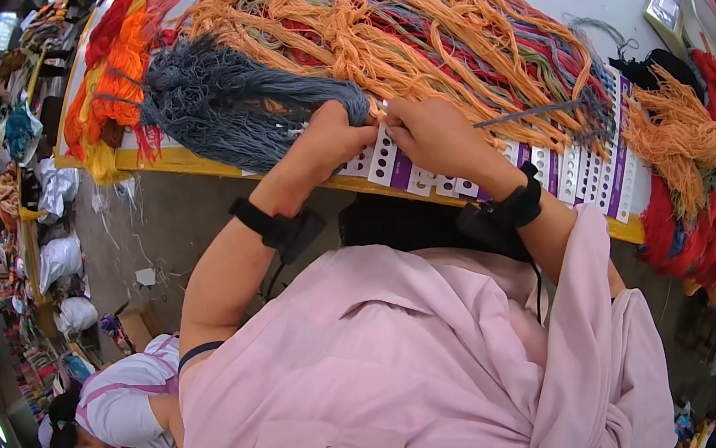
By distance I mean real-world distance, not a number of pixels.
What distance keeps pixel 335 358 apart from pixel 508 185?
22.1 cm

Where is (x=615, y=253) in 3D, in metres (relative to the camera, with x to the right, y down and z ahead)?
(0.432, 0.046, 0.322)

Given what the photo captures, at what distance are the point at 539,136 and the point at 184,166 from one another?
565mm

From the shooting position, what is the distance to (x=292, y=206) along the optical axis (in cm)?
28.8

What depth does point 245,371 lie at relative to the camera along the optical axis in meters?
0.213

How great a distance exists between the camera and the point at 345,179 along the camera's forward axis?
36.8 centimetres

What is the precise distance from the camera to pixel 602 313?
128mm

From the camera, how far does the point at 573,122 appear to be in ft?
0.928

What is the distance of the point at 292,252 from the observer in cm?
33.8

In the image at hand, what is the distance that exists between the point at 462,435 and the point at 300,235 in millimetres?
270

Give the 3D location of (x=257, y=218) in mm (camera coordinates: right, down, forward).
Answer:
(-103, -6, 275)

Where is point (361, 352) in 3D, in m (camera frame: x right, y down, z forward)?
(0.001, 0.099, 0.202)

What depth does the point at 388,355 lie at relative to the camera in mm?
193

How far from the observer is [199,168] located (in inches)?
16.48

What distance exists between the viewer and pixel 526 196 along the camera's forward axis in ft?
0.769

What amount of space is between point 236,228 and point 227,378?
14.8 cm
